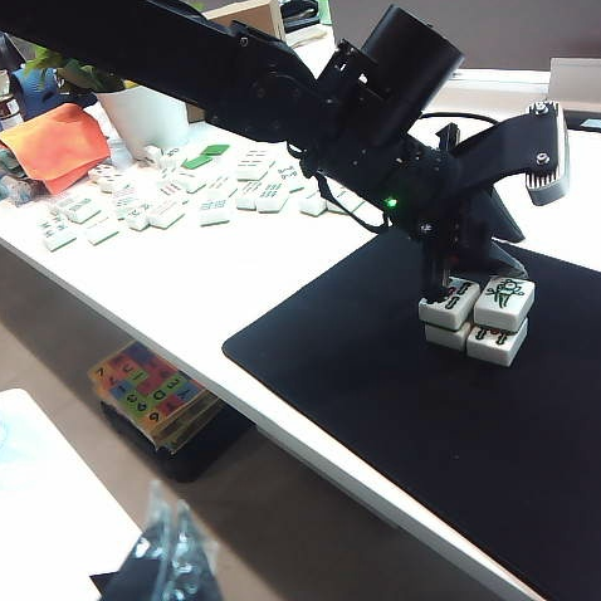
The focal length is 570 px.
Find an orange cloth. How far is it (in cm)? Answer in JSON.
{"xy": [60, 142], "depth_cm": 101.4}
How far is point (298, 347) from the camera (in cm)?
53.9
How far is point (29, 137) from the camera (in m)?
1.001
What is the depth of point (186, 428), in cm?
132.3
